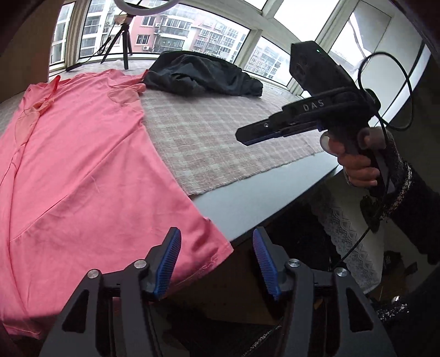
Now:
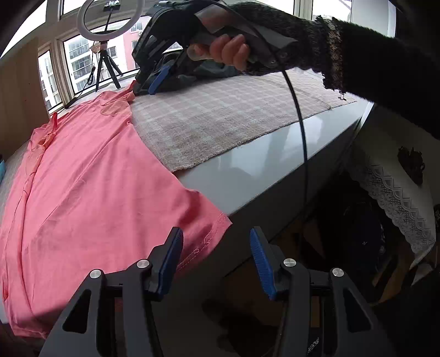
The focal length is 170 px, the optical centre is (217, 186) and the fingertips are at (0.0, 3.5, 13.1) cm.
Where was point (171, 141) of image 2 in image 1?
[183, 159]
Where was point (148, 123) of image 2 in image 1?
[159, 129]
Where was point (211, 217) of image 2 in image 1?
[218, 242]
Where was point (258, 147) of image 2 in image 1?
[254, 184]
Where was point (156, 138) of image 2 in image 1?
[169, 151]
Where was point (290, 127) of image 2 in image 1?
[279, 169]
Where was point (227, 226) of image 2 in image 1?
[230, 252]
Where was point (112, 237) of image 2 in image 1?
[131, 248]
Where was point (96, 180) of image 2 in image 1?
[107, 181]
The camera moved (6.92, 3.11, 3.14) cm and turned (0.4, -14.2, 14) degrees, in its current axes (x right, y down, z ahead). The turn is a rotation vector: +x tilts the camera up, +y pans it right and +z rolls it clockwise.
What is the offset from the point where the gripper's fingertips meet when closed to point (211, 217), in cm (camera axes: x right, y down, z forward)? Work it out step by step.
Match in image 1: (218, 242)
Lens distortion: small
Corrected for the turn = (218, 242) rotated by (-0.4, 14.2, -14) degrees = (275, 238)
Disparity in x = 275 − 211 = 64 px
Pixels from centre = 275 − 217 = 58 px
Depth = (focal length × move right − pixels from centre × move ahead) / disparity = (170 × 6.92 − 58 × 3.14) / 64 = (1176.4 − 182.12) / 64 = 994.28 / 64 = 15.5 cm
Right of the camera ≈ -0.6 cm
Down from the camera ≈ 3.0 cm
Offset = (right, down, depth) − fingertips = (-0.6, 3.0, 15.5) − (0.0, 3.5, 13.1) = (-0.6, -0.5, 2.4) cm
Would closing now pinch that exact spot? no
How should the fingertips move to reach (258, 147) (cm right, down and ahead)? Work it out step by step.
Match in image 1: (254, 184)
Lens distortion: small
Corrected for the turn = (254, 184) rotated by (-0.4, 14.2, -14) degrees = (300, 170)
Disparity in x = 300 − 258 = 42 px
Pixels from centre = 300 − 217 = 83 px
Depth = (focal length × move right − pixels from centre × move ahead) / disparity = (170 × 6.92 − 83 × 3.14) / 42 = (1176.4 − 260.62) / 42 = 915.78 / 42 = 21.8 cm
Right of the camera ≈ 5.5 cm
Down from the camera ≈ -5.3 cm
Offset = (right, down, depth) − fingertips = (5.5, -5.3, 21.8) − (0.0, 3.5, 13.1) = (5.5, -8.8, 8.7) cm
Would closing now pinch that exact spot? no
